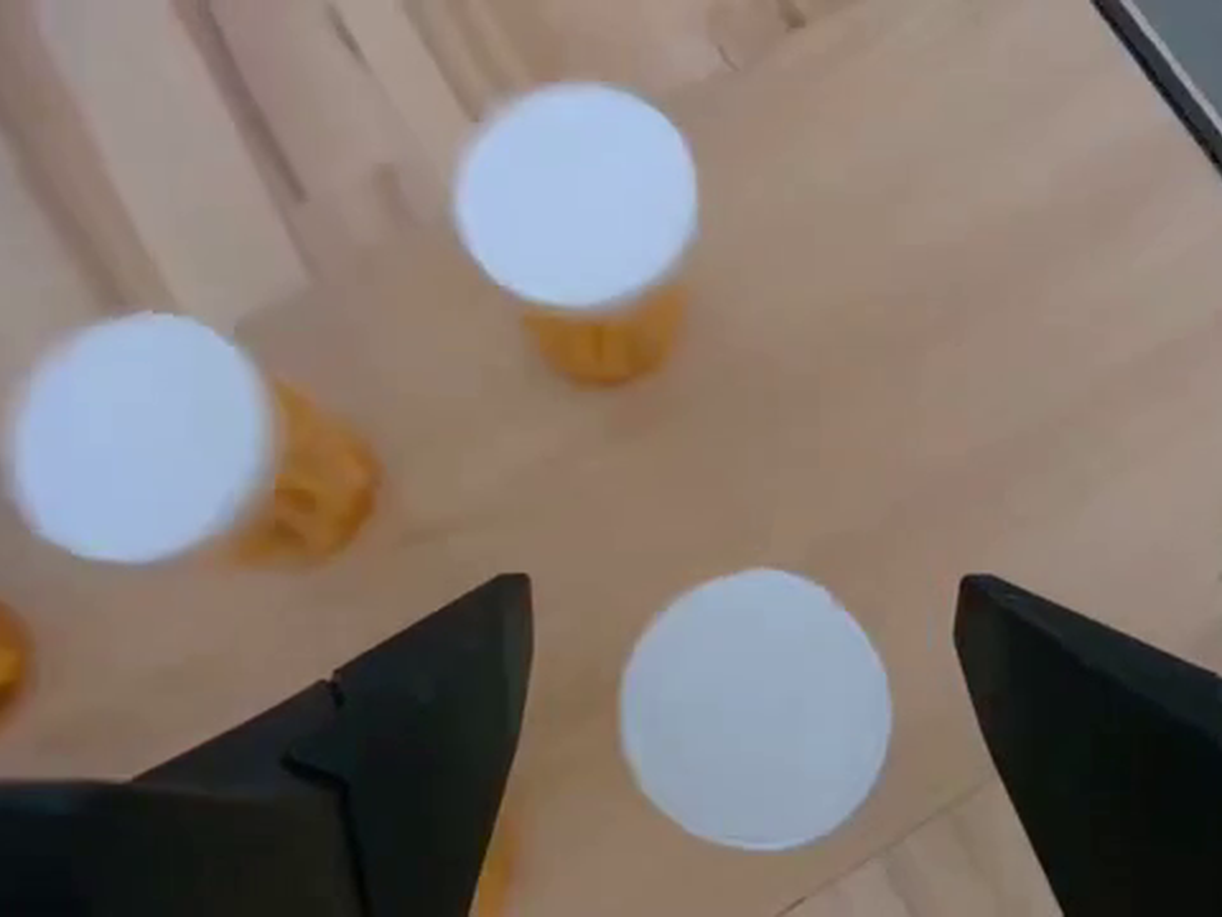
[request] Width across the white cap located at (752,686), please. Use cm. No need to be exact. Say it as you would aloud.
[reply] four centimetres
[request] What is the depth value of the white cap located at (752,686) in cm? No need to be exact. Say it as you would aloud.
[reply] fourteen centimetres
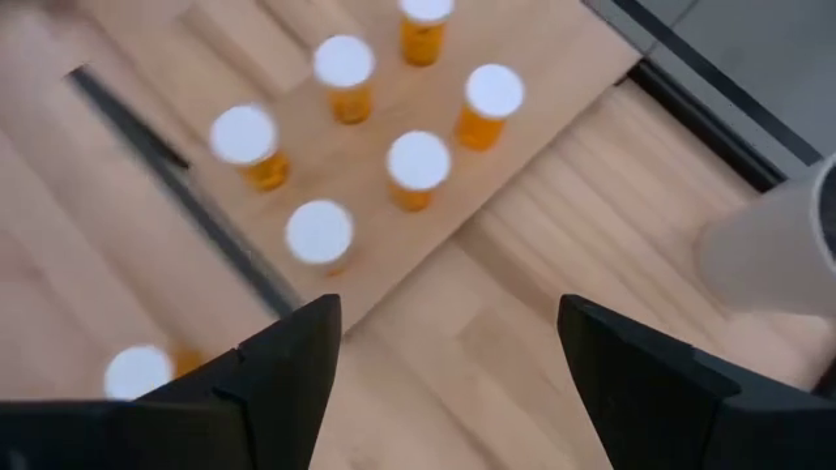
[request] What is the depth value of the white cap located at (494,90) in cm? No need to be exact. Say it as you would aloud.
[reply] thirty-three centimetres
